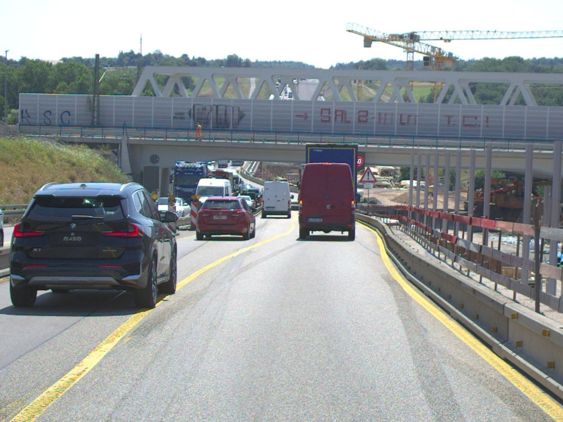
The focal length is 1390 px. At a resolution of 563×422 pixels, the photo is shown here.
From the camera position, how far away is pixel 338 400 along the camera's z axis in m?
10.2

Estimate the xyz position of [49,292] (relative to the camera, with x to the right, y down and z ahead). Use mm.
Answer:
(-2922, 1025, 17557)

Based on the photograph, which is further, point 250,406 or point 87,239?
point 87,239

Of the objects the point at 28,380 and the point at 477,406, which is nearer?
the point at 477,406

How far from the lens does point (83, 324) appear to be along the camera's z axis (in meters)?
15.7

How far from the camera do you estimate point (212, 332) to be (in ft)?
49.0

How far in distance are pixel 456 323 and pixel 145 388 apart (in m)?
6.43

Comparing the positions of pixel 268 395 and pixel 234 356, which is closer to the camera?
pixel 268 395

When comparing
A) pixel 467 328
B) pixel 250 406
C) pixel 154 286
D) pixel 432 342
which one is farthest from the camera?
pixel 154 286

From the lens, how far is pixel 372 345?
14.0 metres

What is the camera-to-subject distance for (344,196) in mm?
46989

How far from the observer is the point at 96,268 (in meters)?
16.5

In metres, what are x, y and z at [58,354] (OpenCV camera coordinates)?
(-2.05, 1.31, 12.78)

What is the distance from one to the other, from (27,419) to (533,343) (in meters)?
5.03

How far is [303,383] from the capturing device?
11164 mm

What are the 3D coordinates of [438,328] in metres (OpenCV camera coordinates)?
(1.79, 1.33, 15.89)

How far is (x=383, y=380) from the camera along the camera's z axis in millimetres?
11323

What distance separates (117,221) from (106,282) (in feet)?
2.42

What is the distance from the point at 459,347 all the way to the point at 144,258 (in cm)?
446

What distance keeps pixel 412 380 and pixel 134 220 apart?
6256 mm

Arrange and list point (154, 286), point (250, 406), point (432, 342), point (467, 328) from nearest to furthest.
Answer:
1. point (250, 406)
2. point (432, 342)
3. point (467, 328)
4. point (154, 286)

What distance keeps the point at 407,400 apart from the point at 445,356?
2.77 m

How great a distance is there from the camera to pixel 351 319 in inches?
660
